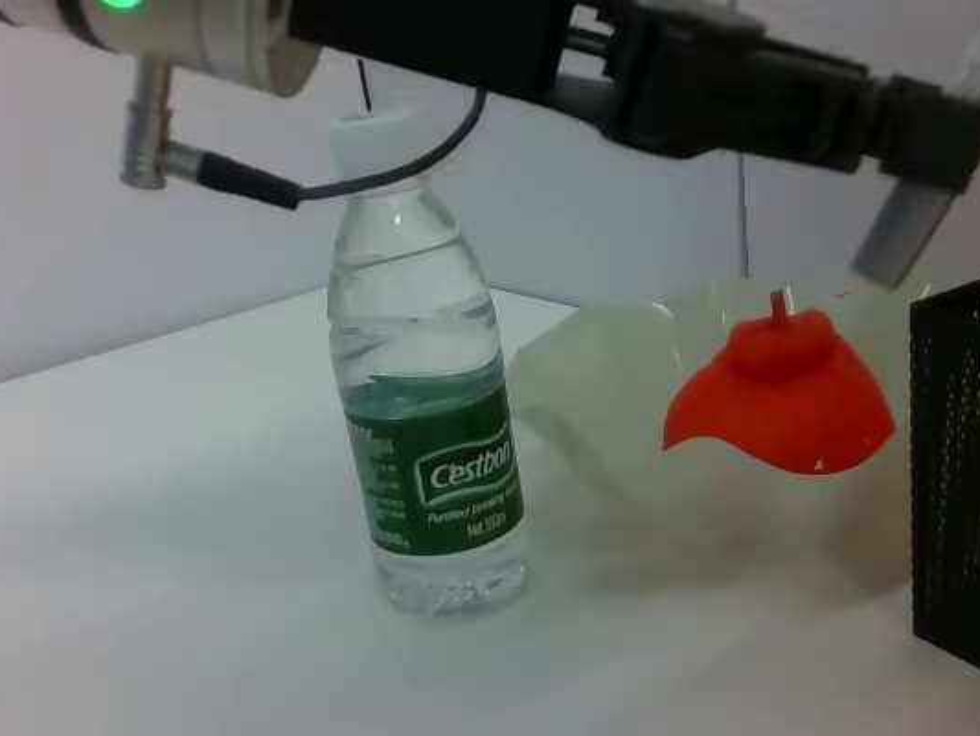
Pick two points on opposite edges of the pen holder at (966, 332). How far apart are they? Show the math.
True span ≈ 11.3 cm
Edges: (965, 287), (965, 659)
Span in the image = 659 − 287 = 372 px
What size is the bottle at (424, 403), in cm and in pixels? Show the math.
True span ≈ 15.7 cm
Edges: (390, 186), (458, 613)
Span in the image = √((458 − 390)² + (613 − 186)²) = 432 px
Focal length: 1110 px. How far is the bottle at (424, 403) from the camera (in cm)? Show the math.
Depth = focal length × true span ÷ span in the image = 1110 × 15.7 ÷ 432 = 40.3 cm
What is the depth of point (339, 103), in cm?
90.7
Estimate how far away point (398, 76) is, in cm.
86.9
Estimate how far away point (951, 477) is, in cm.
32.5
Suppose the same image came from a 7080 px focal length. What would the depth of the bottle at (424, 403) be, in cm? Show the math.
Depth = focal length × true span ÷ span in the image = 7080 × 15.7 ÷ 432 = 257.3 cm
